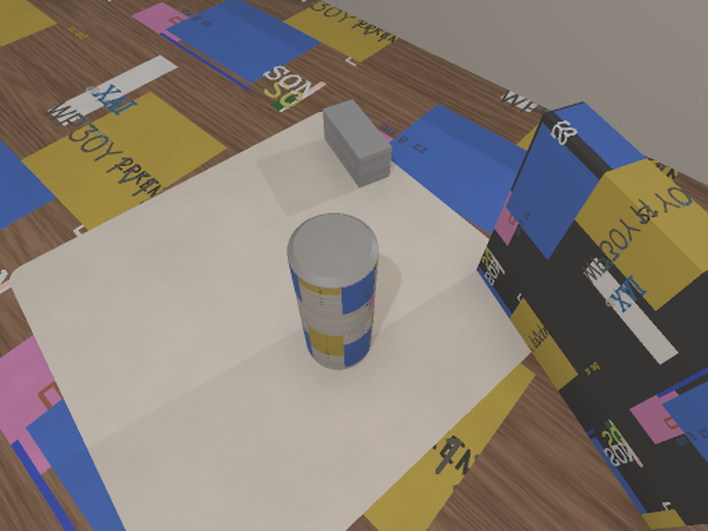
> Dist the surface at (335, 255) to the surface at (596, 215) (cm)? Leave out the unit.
14.7
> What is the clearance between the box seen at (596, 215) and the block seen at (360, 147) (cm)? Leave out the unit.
13.9
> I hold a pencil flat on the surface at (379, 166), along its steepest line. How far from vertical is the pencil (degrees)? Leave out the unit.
0
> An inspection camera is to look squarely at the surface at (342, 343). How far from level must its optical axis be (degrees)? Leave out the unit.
0
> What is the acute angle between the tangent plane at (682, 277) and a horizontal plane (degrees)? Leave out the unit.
90
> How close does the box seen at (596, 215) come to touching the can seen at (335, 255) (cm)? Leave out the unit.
11.4
